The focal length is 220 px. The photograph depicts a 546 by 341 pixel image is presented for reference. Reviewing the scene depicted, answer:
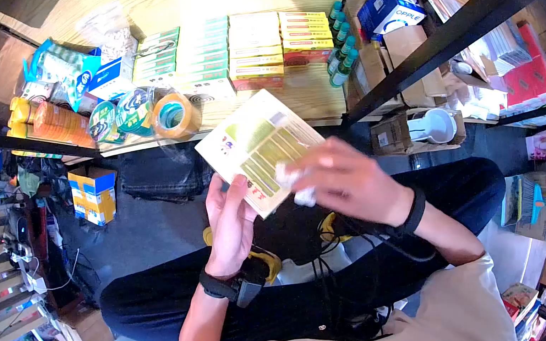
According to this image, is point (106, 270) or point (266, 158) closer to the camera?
point (266, 158)

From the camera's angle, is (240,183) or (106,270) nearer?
(240,183)

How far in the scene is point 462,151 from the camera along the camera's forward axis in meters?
0.660

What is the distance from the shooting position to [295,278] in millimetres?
612

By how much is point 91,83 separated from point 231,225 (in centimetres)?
59.0

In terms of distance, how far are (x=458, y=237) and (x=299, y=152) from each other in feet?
0.955

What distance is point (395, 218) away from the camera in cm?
24.6

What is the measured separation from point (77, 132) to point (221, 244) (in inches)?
29.77

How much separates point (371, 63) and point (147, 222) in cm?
91.5

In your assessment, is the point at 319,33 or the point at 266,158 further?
the point at 319,33

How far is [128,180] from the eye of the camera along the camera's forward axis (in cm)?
72.0

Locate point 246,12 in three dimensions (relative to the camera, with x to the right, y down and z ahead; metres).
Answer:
(-0.071, -0.438, 0.488)

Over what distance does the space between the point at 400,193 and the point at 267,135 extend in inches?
7.81

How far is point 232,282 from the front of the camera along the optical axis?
29.3cm

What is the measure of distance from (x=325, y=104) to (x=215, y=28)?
387 mm

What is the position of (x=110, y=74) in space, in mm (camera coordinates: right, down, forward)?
(-440, -267, 430)

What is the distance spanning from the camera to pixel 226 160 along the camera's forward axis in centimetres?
29.1

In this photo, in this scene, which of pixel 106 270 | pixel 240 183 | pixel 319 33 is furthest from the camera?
pixel 106 270

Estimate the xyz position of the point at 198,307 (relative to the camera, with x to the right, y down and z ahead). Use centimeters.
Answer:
(-11.7, 21.6, 28.2)

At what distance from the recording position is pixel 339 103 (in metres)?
0.621

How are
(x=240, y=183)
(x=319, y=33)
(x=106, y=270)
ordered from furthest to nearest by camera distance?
(x=106, y=270)
(x=319, y=33)
(x=240, y=183)

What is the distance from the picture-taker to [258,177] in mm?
284

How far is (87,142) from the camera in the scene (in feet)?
1.997
